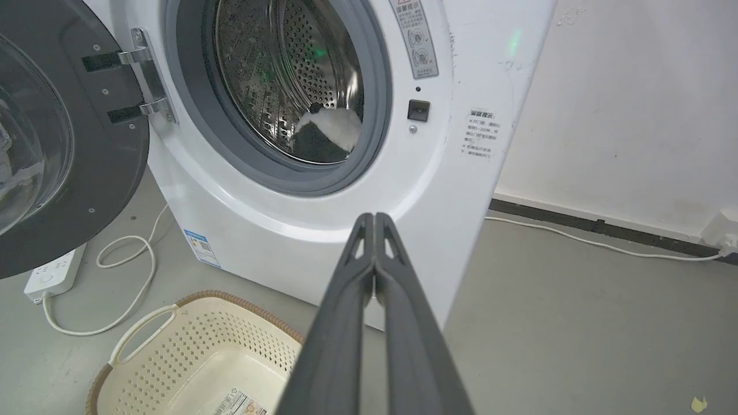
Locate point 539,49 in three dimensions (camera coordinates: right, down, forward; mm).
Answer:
(141, -127, 226)

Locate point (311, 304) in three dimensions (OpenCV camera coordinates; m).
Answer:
(-0.126, 0.226, 0.637)

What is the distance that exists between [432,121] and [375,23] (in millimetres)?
113

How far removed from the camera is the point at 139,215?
0.905 metres

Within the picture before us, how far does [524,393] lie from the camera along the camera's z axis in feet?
1.682

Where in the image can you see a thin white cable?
[576, 238]

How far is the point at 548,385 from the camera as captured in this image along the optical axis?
523 mm

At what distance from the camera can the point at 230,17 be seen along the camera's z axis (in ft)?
1.434

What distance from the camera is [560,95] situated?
2.236 ft

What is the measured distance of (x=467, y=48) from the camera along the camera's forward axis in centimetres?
24.3

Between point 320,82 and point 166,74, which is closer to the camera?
point 166,74

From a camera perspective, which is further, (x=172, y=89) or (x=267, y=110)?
(x=267, y=110)

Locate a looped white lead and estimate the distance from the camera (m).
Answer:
[154, 265], 0.732 m

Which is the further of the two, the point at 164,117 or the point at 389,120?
the point at 164,117

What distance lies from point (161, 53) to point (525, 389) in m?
0.836

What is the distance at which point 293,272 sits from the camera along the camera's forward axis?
0.570m

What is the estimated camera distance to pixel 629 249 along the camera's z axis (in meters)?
0.777

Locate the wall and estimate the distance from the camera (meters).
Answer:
(634,116), 0.644 meters

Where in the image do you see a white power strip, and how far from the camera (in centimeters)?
(55, 276), 66.7 centimeters

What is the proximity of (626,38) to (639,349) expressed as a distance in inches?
26.18

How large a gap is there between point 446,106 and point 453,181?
0.271ft
